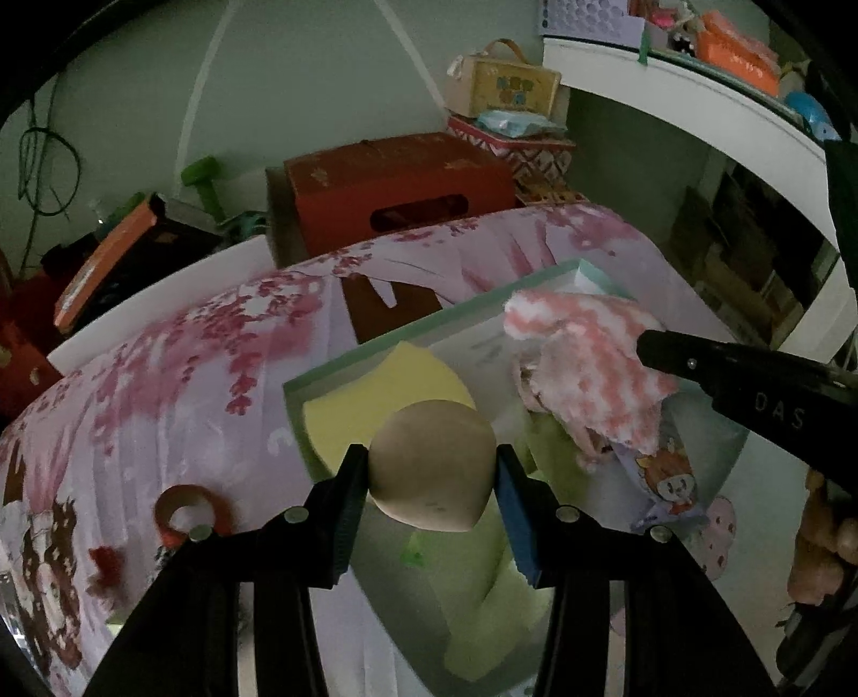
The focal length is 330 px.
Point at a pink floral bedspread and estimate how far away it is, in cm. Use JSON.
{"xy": [177, 386], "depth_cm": 23.9}
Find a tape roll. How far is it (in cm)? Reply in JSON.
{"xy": [185, 509], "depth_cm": 17.7}
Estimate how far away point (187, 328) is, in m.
0.284
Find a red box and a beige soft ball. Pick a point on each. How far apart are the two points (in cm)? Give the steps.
Red box: pixel (391, 187), depth ~ 38.9 cm
Beige soft ball: pixel (431, 465), depth ~ 10.9 cm
Offset in the image plane ~ 27.7 cm
Depth offset = 38.9 - 10.9 = 28.0 cm
Distance = sqrt(offset in the image plane**2 + depth offset**2) = sqrt(27.7**2 + 28.0**2) = 39.4 cm
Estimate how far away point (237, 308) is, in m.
0.296
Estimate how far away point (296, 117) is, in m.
0.433
